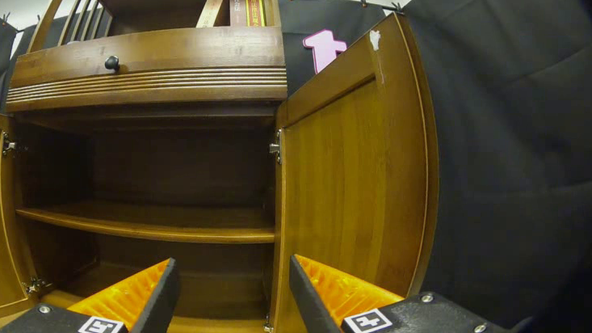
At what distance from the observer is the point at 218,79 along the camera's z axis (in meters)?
0.395

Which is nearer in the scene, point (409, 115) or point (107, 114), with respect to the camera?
point (409, 115)

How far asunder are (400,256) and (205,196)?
75.4 cm

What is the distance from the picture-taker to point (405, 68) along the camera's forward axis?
0.437 feet

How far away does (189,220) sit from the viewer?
0.535 metres

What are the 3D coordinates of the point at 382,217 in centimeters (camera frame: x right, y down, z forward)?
(6.0, 3.9, 16.6)

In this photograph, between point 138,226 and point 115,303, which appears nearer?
point 115,303

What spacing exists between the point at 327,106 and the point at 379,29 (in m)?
0.113

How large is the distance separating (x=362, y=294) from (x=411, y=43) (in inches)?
6.03

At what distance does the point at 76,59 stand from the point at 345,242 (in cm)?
55.6

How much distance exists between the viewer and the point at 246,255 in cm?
85.8

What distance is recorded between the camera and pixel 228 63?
15.73 inches

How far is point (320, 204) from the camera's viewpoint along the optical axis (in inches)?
11.02

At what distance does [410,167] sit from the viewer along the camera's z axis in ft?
0.459

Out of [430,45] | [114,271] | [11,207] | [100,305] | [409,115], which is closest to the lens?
[100,305]

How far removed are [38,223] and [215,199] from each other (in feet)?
1.831

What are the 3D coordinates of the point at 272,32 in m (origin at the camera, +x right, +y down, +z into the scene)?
(-0.030, -0.277, 0.421)

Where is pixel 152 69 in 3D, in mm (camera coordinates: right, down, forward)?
(-242, -191, 367)

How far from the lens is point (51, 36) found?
61.9 cm

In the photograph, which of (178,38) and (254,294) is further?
(254,294)

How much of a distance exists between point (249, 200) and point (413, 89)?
0.764 m

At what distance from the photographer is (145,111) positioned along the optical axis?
1.297ft

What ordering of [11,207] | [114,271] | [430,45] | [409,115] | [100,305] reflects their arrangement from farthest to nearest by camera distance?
[430,45] → [114,271] → [11,207] → [409,115] → [100,305]
